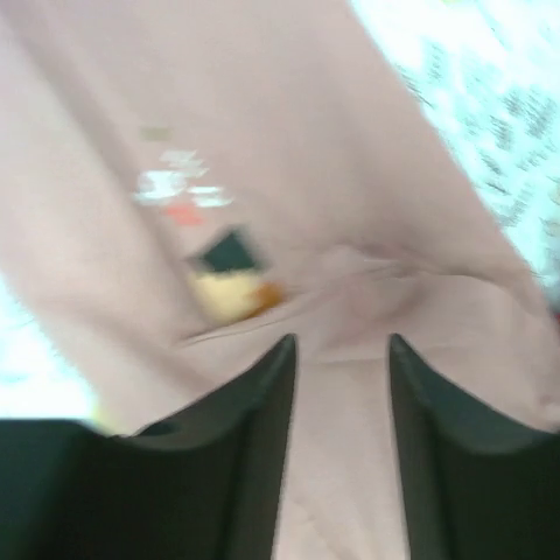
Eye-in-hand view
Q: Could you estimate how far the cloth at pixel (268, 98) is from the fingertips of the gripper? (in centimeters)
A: Roughly 14.7 cm.
